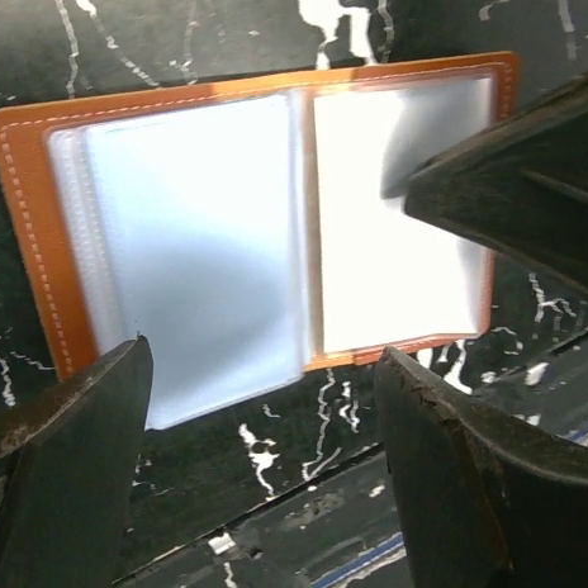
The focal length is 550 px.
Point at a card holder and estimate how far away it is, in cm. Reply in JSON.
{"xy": [204, 195], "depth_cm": 16.3}
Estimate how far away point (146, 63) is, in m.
0.146
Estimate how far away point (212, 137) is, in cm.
15.8
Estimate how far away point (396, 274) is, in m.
0.197
